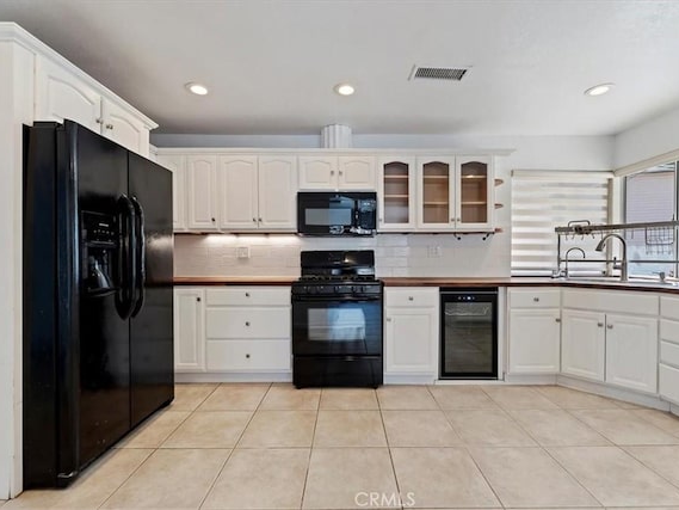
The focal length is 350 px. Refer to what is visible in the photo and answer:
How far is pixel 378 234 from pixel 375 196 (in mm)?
449

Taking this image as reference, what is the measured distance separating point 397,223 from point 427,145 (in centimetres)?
96

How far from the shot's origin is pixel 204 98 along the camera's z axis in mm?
2824

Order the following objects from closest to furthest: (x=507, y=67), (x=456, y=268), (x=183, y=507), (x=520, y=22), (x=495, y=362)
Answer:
(x=183, y=507), (x=520, y=22), (x=507, y=67), (x=495, y=362), (x=456, y=268)

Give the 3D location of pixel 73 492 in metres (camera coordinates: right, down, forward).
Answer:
(-1.24, 1.11, 1.69)

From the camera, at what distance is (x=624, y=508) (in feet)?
4.97

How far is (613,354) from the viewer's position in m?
2.61

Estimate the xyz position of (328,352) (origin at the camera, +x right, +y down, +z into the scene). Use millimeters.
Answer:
(-85, 813, 2949)

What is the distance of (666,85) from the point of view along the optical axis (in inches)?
99.8

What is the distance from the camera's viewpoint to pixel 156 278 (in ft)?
7.84

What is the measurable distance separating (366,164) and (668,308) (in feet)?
8.15

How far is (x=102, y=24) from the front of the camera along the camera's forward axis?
1942mm

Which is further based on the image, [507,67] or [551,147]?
[551,147]

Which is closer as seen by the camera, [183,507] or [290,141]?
[183,507]

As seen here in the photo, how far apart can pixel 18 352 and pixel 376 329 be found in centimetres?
220

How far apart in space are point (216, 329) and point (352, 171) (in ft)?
6.02

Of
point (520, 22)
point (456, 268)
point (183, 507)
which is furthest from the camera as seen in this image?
point (456, 268)

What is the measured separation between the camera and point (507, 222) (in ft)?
11.8

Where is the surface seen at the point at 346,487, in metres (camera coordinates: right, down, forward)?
(0.04, 1.10, 1.68)

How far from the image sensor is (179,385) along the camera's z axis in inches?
121

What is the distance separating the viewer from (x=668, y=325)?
7.64 feet

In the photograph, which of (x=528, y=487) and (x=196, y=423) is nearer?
(x=528, y=487)

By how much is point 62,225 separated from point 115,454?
51.0 inches
